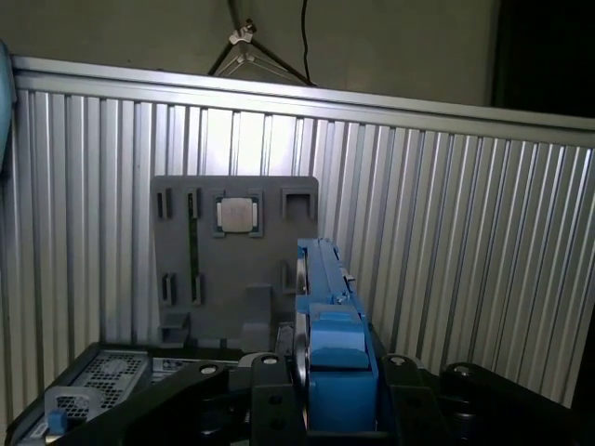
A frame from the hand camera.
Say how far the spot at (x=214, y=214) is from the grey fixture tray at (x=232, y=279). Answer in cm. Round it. 9
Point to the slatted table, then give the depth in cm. (x=447, y=232), 50 cm
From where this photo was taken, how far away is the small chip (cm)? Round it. 45
